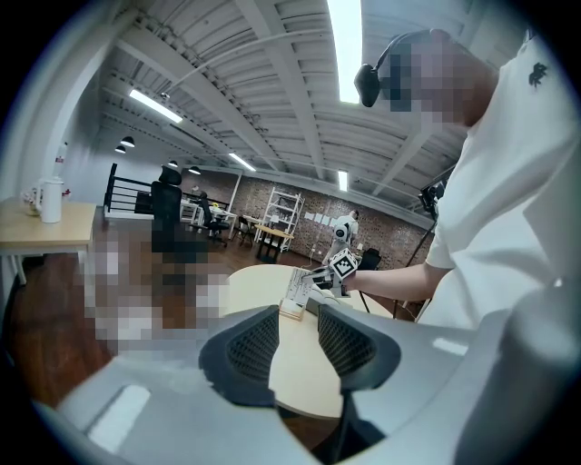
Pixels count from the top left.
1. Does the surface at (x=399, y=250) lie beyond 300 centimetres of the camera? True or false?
true
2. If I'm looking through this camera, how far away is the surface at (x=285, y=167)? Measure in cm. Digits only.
449.6
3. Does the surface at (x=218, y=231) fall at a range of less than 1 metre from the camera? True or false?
false
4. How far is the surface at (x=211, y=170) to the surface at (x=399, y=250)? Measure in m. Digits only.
8.168
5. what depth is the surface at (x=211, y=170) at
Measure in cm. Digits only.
547.0
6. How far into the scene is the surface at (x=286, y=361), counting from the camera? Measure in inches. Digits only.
11.4
